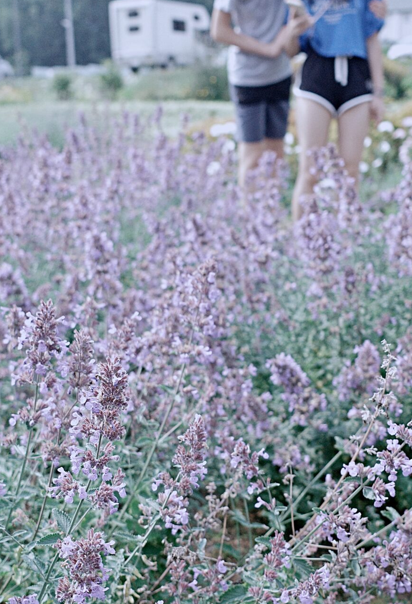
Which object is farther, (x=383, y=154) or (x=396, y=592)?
(x=383, y=154)

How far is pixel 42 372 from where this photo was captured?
180 centimetres

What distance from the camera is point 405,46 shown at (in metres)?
6.52

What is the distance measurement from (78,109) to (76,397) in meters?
4.38

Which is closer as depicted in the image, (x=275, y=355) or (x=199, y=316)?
(x=199, y=316)

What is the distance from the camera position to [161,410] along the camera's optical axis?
7.30 feet

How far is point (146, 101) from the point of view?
247 inches

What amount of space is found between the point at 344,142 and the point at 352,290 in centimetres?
192

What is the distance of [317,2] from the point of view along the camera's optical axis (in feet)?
14.0

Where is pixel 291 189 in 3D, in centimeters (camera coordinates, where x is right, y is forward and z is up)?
(61, 676, 81)

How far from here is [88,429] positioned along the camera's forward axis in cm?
165

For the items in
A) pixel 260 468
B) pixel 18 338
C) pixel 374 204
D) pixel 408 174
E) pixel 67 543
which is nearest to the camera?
pixel 67 543

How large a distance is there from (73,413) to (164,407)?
40cm

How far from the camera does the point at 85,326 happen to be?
207cm

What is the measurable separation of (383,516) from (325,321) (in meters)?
0.69

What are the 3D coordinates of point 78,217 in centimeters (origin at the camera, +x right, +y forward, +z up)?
(-47, 347, 31)

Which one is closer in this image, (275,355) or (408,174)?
(275,355)

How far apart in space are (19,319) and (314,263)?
1.13 m

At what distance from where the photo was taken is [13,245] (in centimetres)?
350

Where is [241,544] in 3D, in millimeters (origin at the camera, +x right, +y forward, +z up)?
(99, 2585, -683)

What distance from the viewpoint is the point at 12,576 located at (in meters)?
1.96

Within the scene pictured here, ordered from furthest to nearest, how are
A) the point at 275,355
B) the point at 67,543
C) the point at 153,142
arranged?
the point at 153,142
the point at 275,355
the point at 67,543

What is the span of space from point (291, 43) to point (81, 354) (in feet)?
9.36
